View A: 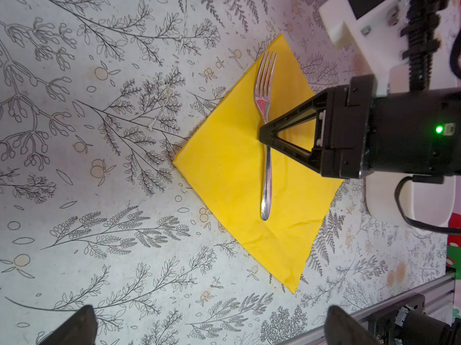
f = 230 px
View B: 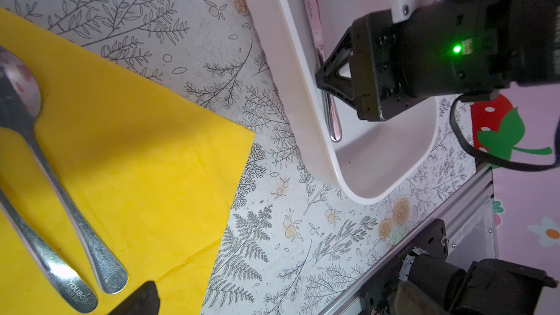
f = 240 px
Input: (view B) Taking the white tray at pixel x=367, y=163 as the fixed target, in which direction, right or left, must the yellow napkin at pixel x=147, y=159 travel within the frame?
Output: right
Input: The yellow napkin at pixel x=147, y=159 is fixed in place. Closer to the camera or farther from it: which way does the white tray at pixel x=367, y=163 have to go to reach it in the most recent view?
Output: closer
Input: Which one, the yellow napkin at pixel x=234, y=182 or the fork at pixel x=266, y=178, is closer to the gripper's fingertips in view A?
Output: yellow napkin
